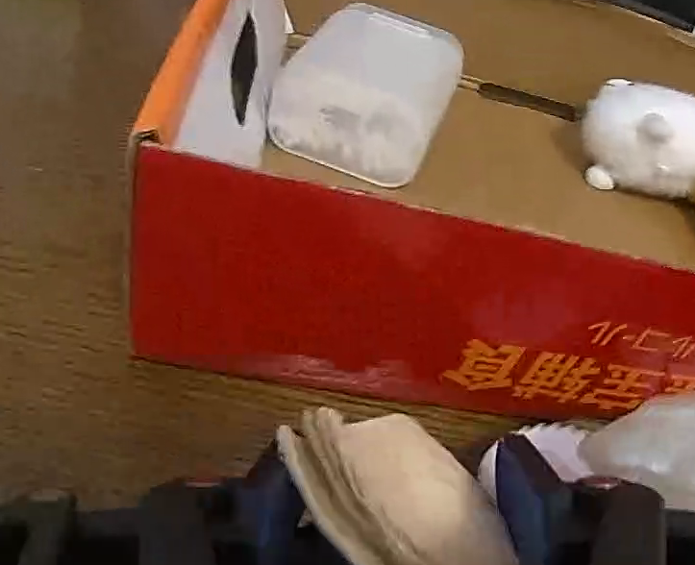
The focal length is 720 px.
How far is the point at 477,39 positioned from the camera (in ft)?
1.169

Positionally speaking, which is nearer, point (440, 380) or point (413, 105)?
point (440, 380)

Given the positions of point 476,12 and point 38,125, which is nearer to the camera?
point 38,125

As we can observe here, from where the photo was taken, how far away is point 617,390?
19.7 cm

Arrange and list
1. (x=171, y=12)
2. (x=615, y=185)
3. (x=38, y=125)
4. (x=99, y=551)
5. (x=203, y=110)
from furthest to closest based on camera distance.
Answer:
(x=171, y=12) → (x=615, y=185) → (x=38, y=125) → (x=203, y=110) → (x=99, y=551)

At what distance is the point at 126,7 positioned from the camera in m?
0.360

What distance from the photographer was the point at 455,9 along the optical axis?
1.136 feet

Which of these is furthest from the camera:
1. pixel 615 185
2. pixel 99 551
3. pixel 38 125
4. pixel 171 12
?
pixel 171 12

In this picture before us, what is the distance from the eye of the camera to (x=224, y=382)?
199mm

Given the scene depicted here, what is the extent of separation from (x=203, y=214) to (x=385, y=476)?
6.9 cm

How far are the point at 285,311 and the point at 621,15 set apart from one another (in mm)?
272

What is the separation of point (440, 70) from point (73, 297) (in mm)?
175

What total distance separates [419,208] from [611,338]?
69 millimetres

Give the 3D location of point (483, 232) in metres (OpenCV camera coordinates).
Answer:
(0.030, -0.011, 0.156)

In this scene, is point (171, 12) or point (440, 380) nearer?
point (440, 380)

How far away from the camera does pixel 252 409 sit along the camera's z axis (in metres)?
0.194

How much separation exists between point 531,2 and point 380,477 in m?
0.291

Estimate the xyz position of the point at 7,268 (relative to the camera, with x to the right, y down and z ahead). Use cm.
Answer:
(-10.7, -0.4, 20.9)

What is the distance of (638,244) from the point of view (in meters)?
0.299

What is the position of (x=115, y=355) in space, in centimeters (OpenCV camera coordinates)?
(-6.6, 2.0, 19.6)

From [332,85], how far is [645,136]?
0.478 feet

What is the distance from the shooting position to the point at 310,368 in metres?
0.194

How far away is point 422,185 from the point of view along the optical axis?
0.292 meters
